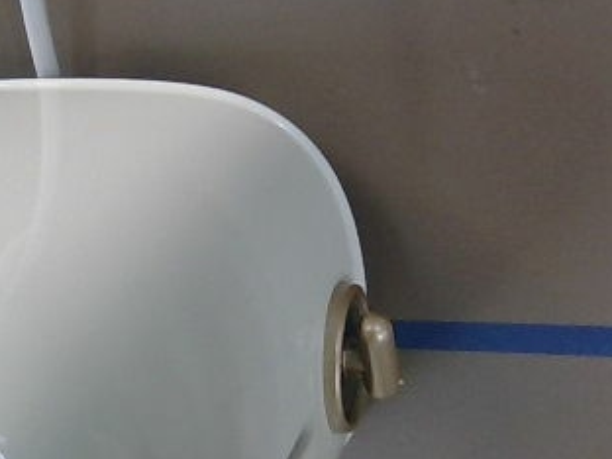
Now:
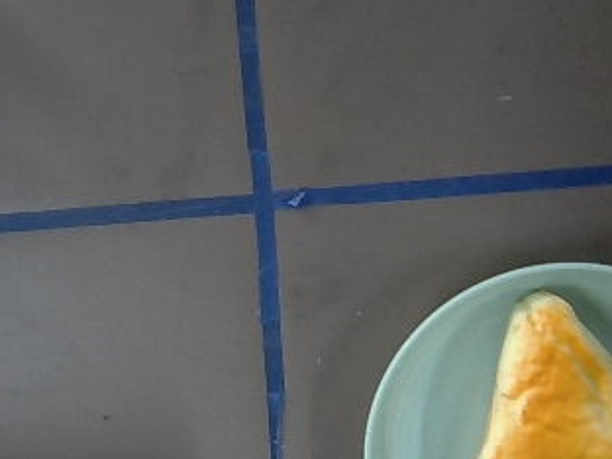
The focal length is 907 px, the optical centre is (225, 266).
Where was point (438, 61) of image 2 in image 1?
out of view
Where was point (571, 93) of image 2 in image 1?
out of view
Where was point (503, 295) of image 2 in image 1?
out of view
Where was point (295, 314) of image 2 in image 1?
out of view
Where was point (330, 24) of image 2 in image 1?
out of view
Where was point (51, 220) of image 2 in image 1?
out of view
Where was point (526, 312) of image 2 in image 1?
out of view
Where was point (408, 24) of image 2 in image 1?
out of view
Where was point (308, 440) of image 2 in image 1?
out of view
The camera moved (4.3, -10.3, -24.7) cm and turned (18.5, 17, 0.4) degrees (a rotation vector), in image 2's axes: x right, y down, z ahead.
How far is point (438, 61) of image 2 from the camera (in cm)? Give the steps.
Same point in image 1: out of view, so can't triangulate
Estimated depth ≈ 45.1 cm
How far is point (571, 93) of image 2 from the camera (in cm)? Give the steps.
Same point in image 1: out of view, so can't triangulate
Estimated depth ≈ 44.9 cm
